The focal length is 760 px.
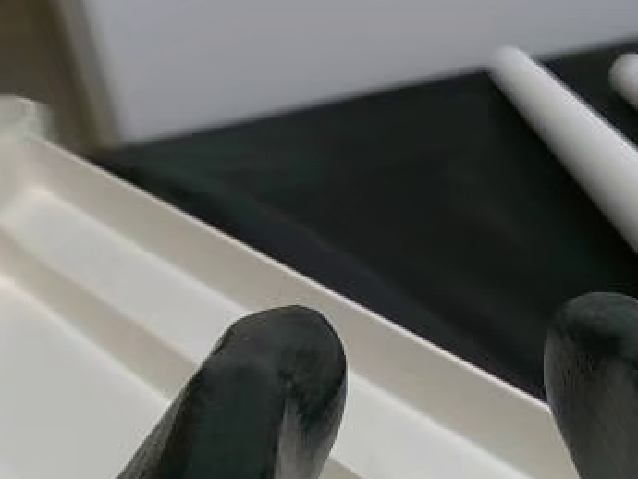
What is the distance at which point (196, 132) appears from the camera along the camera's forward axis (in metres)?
0.466

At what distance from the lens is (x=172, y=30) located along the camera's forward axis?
1.381 feet

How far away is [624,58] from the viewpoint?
0.534 meters

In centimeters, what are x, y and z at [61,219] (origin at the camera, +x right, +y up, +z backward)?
(-13.1, 1.0, -39.7)

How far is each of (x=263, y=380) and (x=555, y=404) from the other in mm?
43

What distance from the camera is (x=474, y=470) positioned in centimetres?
23.9

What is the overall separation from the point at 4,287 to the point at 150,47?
6.10 inches

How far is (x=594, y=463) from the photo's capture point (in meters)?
0.082

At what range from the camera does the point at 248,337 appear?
0.086 metres

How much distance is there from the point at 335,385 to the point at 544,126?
425 mm

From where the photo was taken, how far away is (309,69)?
1.502 ft

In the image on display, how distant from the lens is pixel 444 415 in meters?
0.257

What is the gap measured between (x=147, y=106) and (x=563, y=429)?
0.365 m

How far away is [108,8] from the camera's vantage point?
40.4 cm

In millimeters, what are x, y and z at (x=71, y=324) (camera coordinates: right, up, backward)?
(-98, -34, -307)

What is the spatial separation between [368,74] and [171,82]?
0.121 m

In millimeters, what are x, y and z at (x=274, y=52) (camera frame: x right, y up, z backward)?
(-25, 108, -448)

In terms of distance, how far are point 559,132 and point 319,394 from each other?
41.5cm
